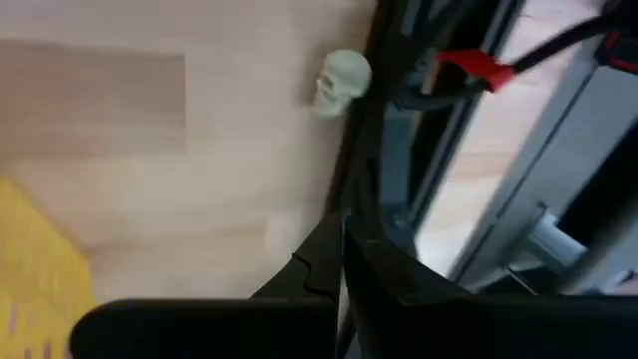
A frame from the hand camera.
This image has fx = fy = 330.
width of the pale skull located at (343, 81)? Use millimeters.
Approximately 23 millimeters
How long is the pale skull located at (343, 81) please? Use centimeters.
Approximately 3.4 centimeters
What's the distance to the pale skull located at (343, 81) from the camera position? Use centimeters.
Approximately 14.8 centimeters
